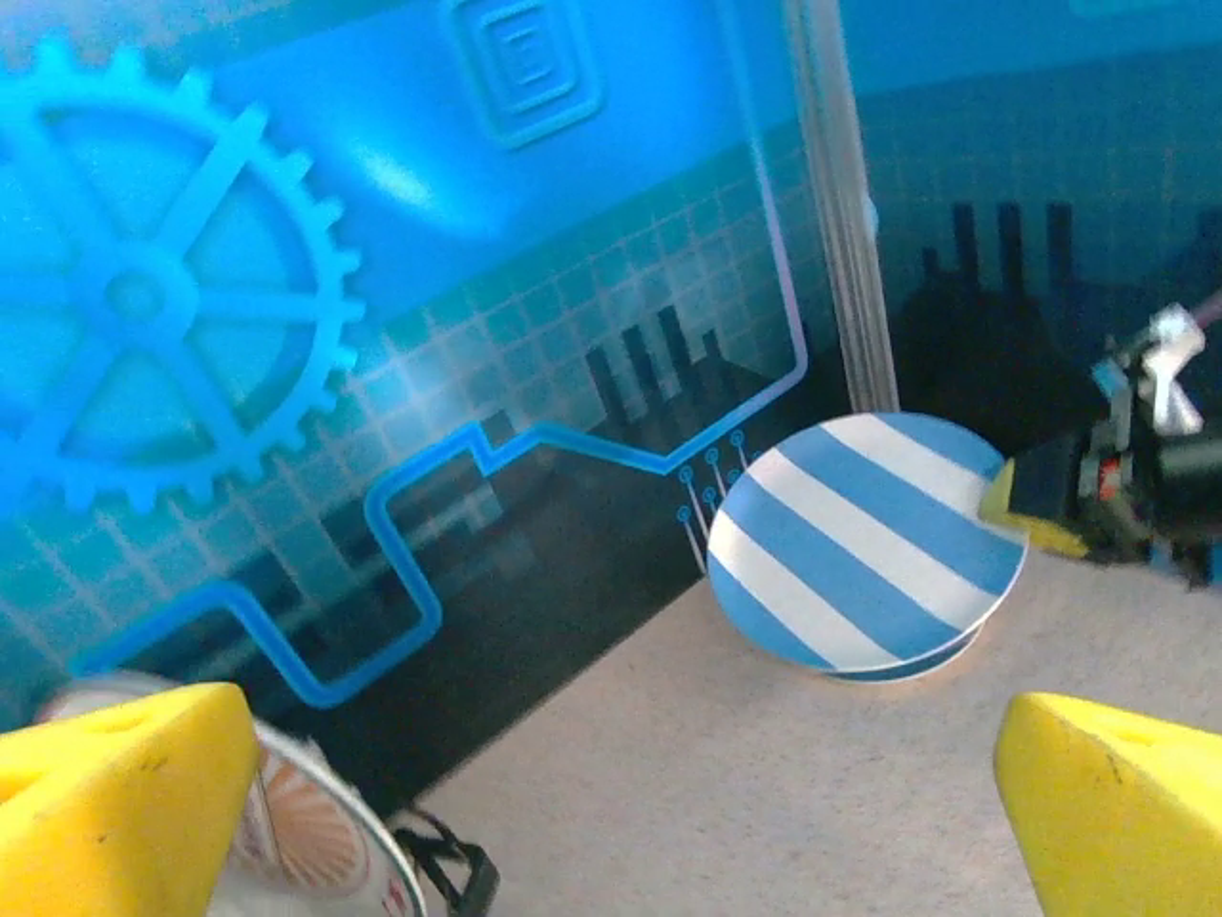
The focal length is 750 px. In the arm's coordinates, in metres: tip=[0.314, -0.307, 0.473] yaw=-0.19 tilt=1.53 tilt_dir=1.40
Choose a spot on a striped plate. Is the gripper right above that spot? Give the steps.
Striped plate: at (854, 562)
Spot straight below the gripper: below the picture
Error right in the picture ≈ 0.075 m
Error up in the picture ≈ 0.321 m
Picture right, in the arm's axes = (cos(yaw), sin(yaw)) = (cos(-0.19), sin(-0.19)) = (0.982, -0.189)
Picture up, in the arm's axes = (-sin(yaw), cos(yaw)) = (0.189, 0.982)
Move = error right × picture right + error up × picture up = 0.075 × (0.982, -0.189) + 0.321 × (0.189, 0.982) = (0.134, 0.301) m
Target = tip + move = (0.314, -0.307) + (0.134, 0.301) = (0.448, -0.006) m
Distance to move = √(0.134² + 0.301²) = 0.329 m
Lined up (within 0.02 m)? 0.329 ≥ 0.02, so no
